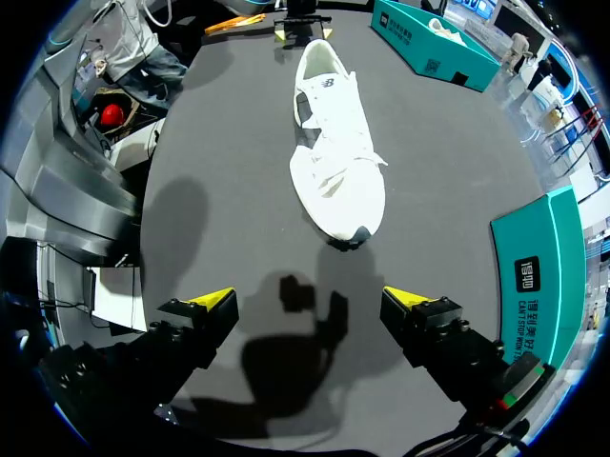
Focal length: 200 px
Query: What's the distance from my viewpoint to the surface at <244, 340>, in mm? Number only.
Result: 221
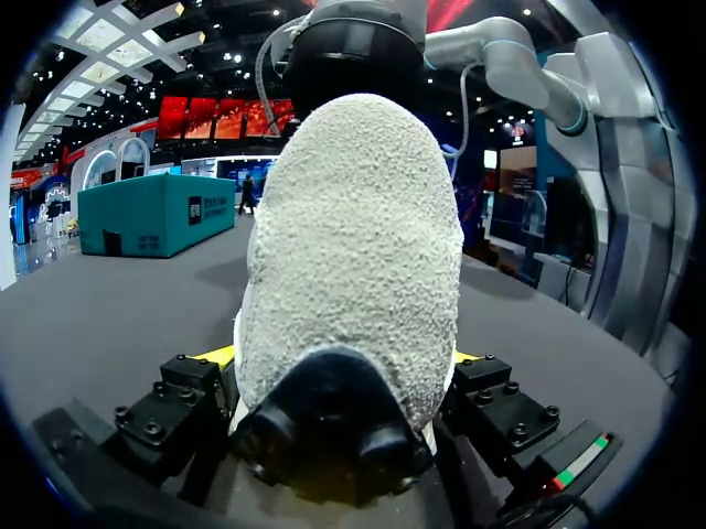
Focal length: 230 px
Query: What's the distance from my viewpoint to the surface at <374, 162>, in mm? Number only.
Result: 67
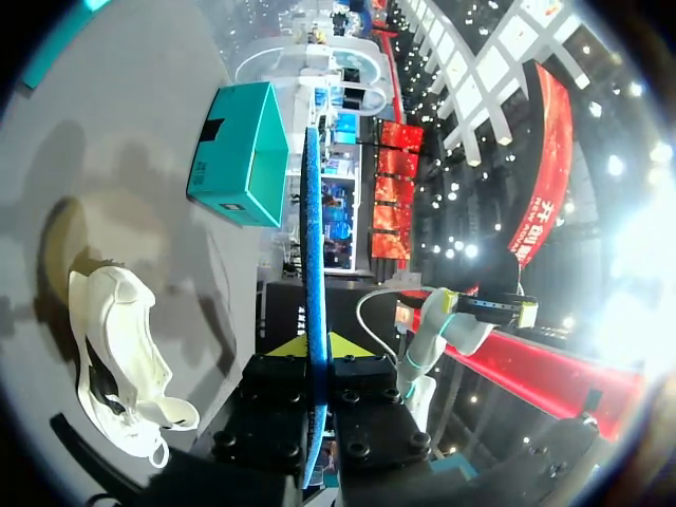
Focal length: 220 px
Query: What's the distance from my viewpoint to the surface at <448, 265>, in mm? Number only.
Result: 5767
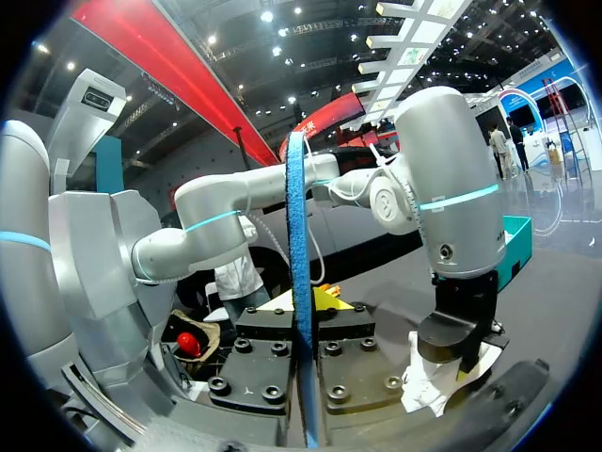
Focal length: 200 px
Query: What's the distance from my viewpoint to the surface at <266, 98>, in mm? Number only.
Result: 5928
